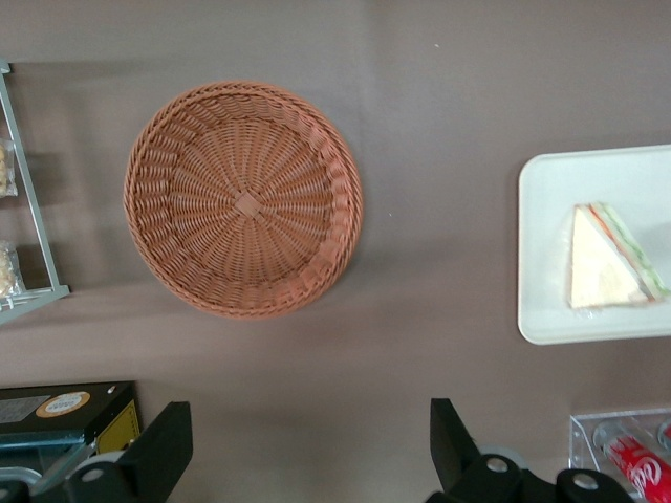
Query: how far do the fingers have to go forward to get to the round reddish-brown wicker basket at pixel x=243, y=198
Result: approximately 15.6in
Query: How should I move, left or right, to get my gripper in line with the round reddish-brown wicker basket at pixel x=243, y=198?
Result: left
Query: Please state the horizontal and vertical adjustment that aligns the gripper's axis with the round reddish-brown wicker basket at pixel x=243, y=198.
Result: left by 4.4in / up by 2.6in
